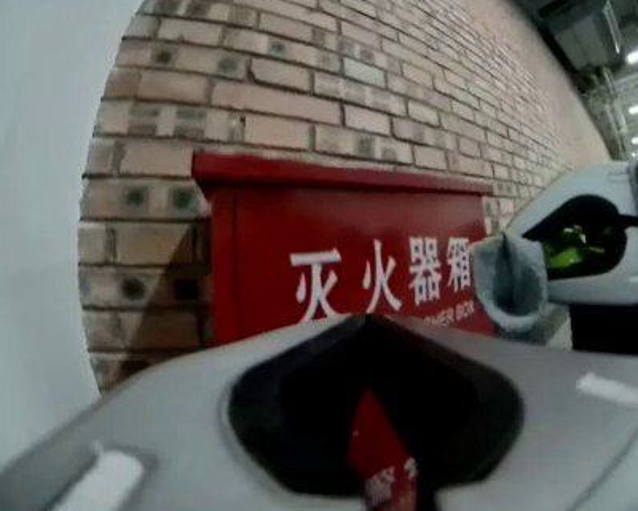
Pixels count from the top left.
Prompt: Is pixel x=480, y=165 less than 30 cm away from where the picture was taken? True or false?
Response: False

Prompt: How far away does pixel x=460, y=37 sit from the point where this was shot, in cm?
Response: About 56.1 cm

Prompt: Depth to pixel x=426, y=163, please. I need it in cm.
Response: About 49.6 cm

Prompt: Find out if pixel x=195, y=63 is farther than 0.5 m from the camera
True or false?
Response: False

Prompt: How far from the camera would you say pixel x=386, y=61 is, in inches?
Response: About 17.3 in

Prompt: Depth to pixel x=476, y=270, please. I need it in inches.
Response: About 4.7 in

